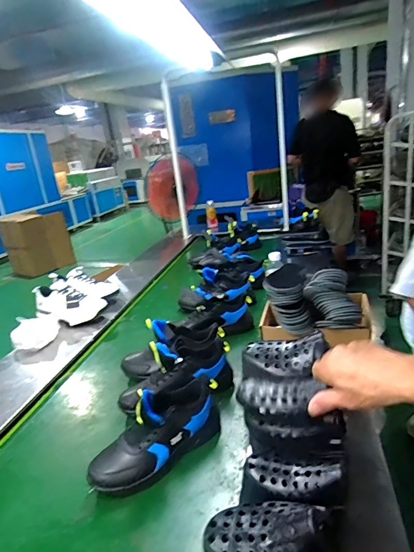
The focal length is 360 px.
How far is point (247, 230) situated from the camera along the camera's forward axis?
2.21 metres

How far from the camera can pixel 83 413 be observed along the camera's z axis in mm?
888

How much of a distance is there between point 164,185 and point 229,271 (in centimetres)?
150.7

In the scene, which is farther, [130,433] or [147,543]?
[130,433]

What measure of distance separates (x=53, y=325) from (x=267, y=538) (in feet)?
3.56

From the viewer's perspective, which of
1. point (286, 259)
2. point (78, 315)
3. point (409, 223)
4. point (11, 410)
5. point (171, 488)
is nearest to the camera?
point (171, 488)

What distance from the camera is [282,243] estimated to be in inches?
85.05

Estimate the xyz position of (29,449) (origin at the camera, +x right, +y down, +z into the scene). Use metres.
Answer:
(-0.382, 0.372, 0.781)

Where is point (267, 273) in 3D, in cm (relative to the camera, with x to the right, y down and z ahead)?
(19.5, -0.7, 116.7)

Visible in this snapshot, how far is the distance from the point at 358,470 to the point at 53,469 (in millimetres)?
577

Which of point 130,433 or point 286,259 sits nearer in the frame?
point 130,433

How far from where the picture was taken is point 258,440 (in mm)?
573

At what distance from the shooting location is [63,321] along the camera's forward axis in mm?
1310

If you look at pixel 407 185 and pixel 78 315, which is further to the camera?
pixel 407 185

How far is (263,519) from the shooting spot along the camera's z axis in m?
0.40

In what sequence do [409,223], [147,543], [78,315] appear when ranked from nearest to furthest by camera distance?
[147,543]
[78,315]
[409,223]

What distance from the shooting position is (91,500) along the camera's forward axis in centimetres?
65.2

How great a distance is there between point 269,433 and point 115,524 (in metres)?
0.31

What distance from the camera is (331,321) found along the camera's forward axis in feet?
2.89

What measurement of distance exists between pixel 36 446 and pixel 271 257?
809mm

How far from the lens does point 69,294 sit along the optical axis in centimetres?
135.0

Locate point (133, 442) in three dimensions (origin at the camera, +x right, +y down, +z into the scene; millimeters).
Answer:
(-140, 317, 690)

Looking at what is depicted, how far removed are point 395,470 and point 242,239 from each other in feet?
4.38
